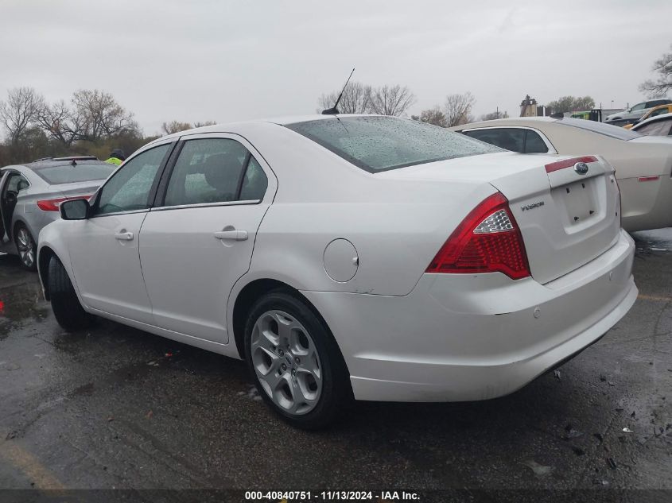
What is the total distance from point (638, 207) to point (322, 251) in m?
4.56

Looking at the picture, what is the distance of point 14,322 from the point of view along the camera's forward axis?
5.39 meters

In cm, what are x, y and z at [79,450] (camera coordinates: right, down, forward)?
(-135, 105, 287)

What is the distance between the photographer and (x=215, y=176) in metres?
3.29

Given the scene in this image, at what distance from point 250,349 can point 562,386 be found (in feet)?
5.96

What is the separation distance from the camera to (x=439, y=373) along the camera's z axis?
2301 millimetres

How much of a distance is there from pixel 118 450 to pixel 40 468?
366mm

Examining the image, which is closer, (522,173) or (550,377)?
(522,173)

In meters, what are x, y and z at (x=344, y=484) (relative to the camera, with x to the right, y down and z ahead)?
(0.04, 1.04, 2.43)

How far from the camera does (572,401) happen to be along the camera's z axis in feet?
9.82

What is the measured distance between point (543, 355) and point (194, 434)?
1847 mm

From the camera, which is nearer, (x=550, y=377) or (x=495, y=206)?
(x=495, y=206)

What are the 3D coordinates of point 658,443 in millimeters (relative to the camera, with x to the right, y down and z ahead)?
(1509, 898, 2551)

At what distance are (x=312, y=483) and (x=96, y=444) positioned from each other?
126 cm

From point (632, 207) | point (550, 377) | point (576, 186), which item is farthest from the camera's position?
point (632, 207)

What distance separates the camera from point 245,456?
2.70 m

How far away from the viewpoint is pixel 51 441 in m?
2.98

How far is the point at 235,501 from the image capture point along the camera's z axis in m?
2.37

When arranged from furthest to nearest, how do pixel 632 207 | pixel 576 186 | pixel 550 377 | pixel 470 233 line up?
pixel 632 207, pixel 550 377, pixel 576 186, pixel 470 233

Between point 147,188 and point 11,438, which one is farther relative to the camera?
point 147,188

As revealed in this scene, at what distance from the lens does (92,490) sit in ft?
8.21

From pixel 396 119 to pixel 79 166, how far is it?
6.09 meters

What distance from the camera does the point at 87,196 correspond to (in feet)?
23.3
